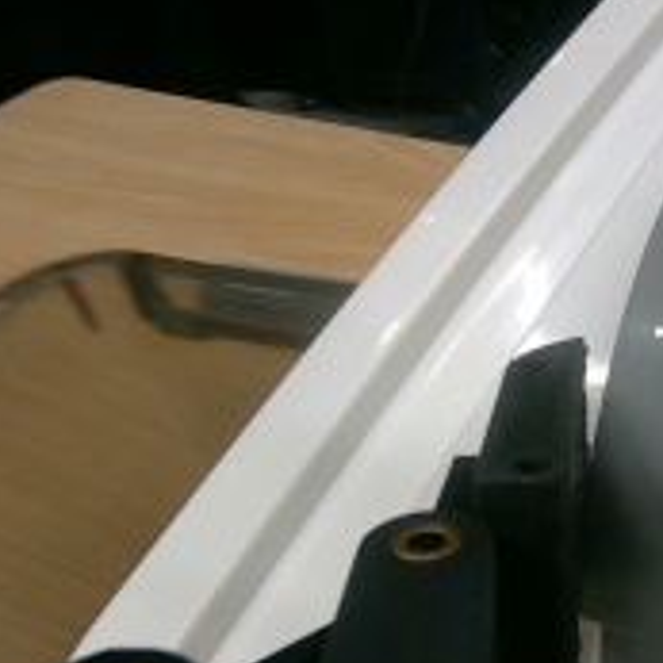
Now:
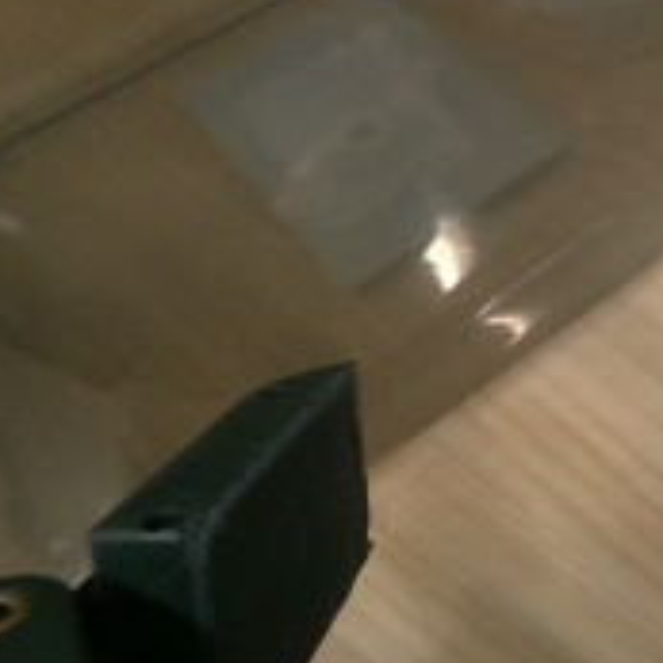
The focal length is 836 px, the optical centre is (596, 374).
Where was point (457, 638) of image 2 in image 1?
out of view
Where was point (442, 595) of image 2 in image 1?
out of view
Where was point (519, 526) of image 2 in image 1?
out of view
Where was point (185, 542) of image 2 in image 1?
on the gripper
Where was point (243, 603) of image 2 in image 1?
on the gripper
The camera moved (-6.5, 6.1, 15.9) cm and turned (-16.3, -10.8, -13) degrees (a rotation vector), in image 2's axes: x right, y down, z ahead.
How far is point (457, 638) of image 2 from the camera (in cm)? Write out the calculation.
Same point in image 1: out of view, so can't triangulate
Depth: about 11.9 cm
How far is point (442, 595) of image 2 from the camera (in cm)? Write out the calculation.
Same point in image 1: out of view, so can't triangulate
Depth: about 12.2 cm
